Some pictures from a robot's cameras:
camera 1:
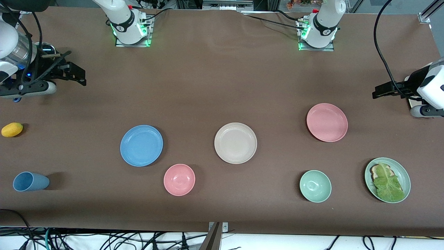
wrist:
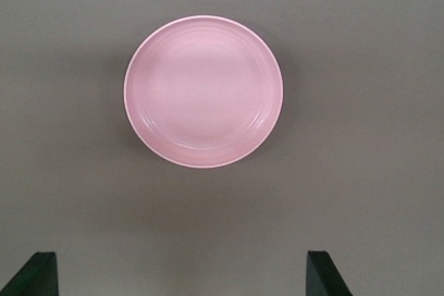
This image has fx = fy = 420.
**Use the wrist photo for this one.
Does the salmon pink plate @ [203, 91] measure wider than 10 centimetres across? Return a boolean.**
True

